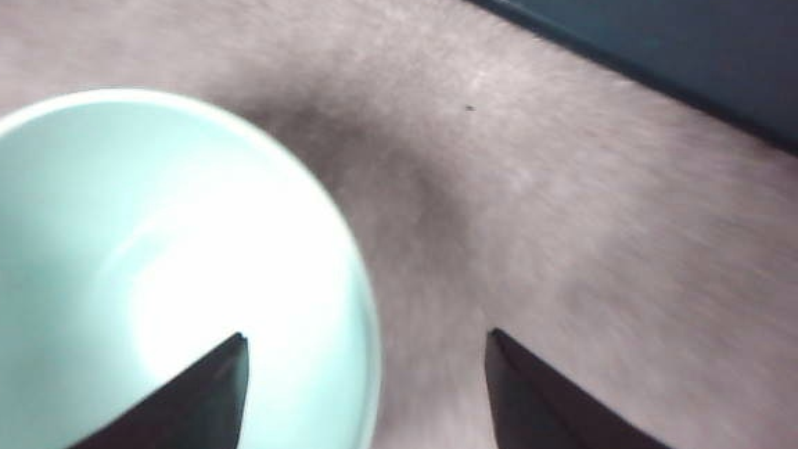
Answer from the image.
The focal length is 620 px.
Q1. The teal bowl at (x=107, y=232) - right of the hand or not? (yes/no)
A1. No.

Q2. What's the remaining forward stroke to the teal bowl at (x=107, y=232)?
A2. It's 56 mm.

